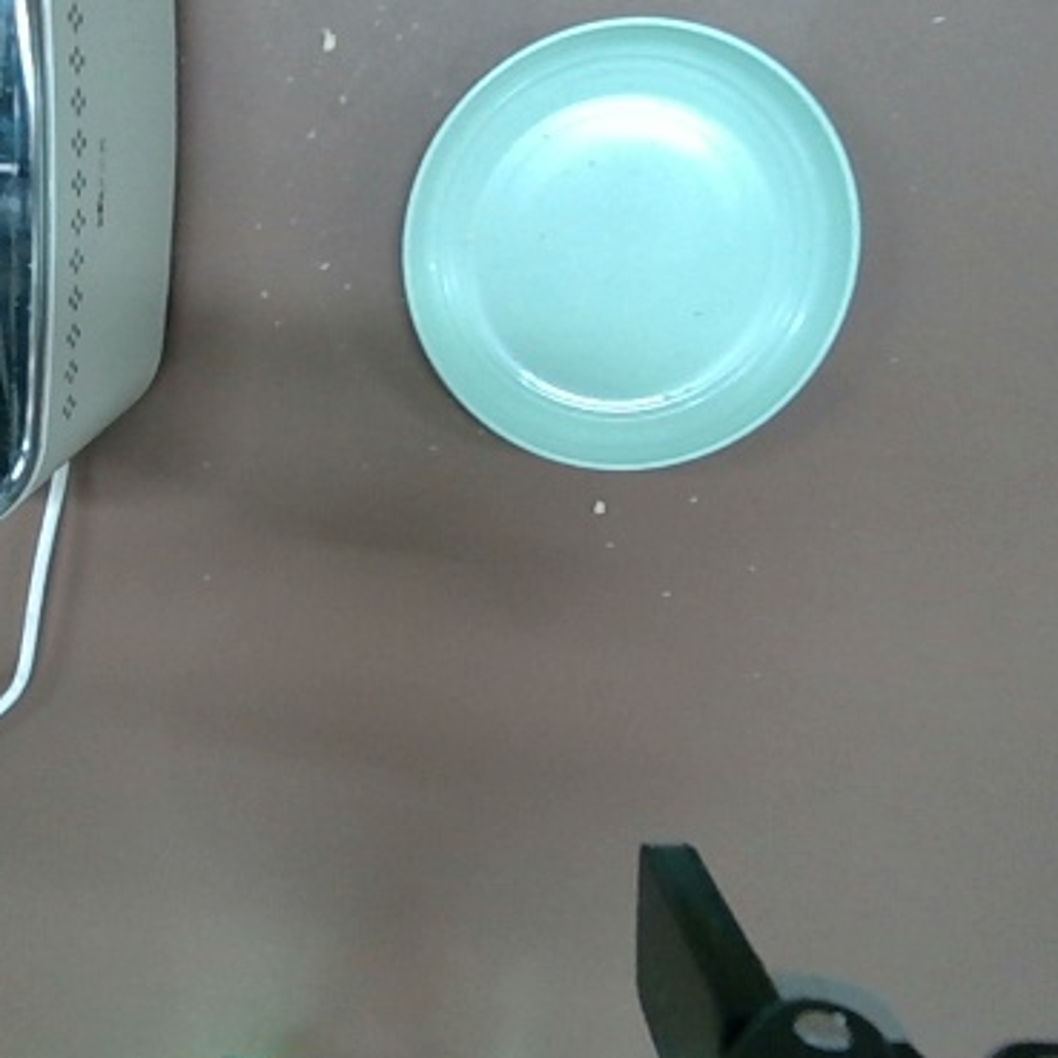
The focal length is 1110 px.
> Estimate the distance from the camera to the mint-green plate near column 635, row 233. [m]
0.506 m.
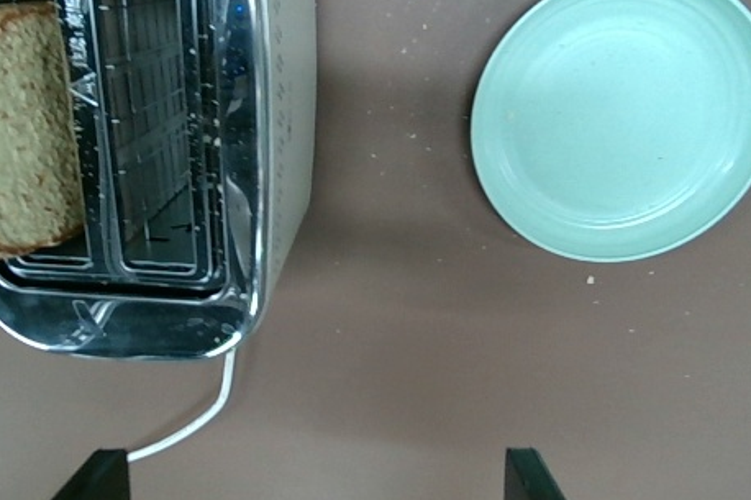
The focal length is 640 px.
> Estimate the distance from the camera to the mint-green plate near column 625, row 115. [m]
0.437 m.
